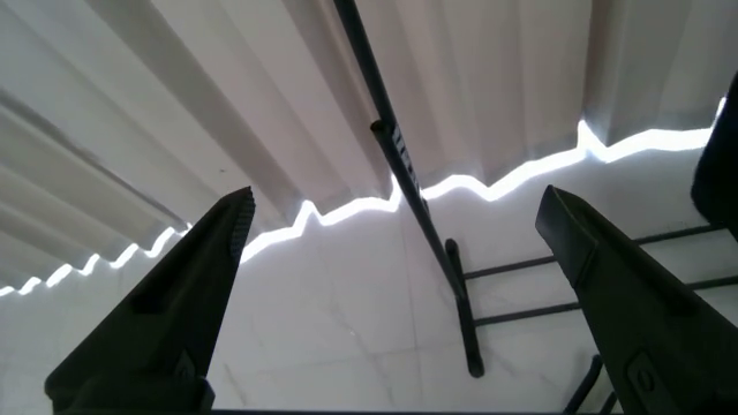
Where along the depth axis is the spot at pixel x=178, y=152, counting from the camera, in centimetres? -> Roughly 103.8 cm.
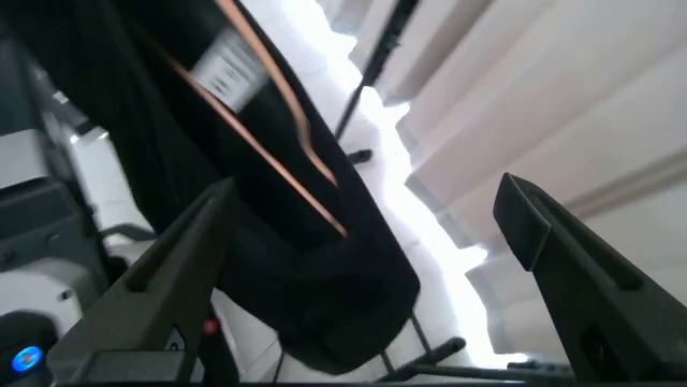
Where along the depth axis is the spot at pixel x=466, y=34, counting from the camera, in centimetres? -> Roughly 102.3 cm.
